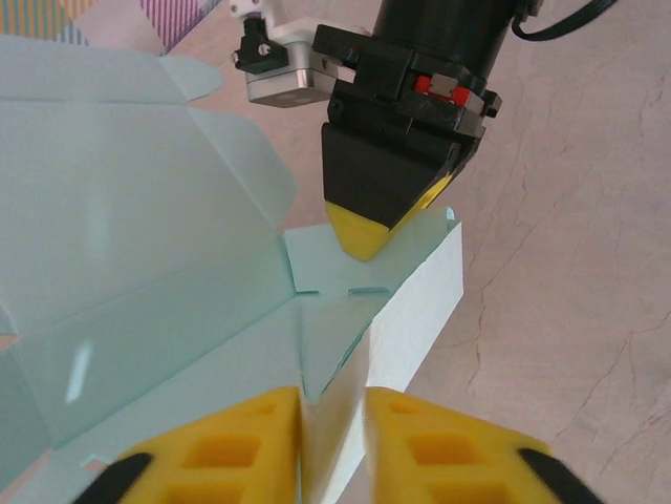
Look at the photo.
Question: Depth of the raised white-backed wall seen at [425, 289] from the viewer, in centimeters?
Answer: ~15.6 centimeters

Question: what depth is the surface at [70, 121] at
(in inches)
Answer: ~7.6 inches

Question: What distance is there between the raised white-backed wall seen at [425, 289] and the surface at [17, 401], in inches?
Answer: ~5.8 inches

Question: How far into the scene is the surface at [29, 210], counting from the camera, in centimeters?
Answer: ~16.3 centimeters

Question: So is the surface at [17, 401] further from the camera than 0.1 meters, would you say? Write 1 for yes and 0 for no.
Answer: 1

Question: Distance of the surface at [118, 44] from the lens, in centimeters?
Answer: ~50.3 centimeters

